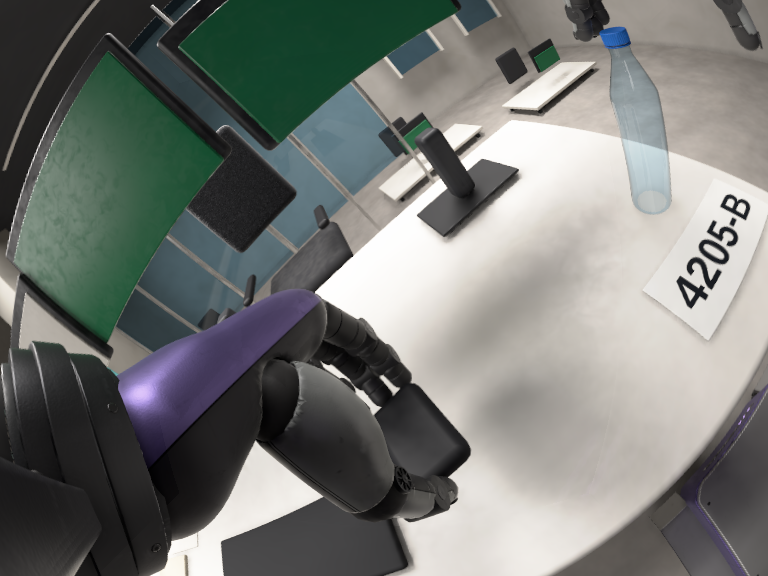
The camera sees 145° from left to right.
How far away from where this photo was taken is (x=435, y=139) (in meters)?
0.516

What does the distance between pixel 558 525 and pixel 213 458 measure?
314 mm

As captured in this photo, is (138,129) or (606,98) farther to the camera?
(606,98)

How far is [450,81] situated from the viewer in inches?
126.12

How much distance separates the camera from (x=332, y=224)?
5.357ft

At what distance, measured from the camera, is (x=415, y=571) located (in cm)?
24.4

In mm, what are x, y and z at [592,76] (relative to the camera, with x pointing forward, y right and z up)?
(1850, 1937, 1965)

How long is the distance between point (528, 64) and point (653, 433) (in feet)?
14.357

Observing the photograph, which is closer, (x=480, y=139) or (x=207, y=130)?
(x=207, y=130)

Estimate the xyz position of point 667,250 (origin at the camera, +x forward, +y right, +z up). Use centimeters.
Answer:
(27.1, 37.0, 4.9)

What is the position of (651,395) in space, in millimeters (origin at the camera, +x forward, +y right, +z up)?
(211, 275, -111)

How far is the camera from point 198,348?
0.318 feet

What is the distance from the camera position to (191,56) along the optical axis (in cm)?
31.8

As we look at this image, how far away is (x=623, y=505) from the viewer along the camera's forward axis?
0.551 ft

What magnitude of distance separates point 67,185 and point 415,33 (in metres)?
0.782

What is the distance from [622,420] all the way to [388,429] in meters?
0.246

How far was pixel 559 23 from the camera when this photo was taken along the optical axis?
2.321 metres

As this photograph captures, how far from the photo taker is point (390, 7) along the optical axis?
366 millimetres

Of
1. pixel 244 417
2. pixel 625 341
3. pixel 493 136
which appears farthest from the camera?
pixel 493 136

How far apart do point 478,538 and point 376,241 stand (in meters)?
0.667

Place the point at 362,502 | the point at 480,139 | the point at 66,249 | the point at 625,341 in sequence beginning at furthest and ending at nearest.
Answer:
the point at 480,139, the point at 66,249, the point at 625,341, the point at 362,502

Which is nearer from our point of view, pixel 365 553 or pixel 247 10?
pixel 365 553

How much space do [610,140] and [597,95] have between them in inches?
85.54
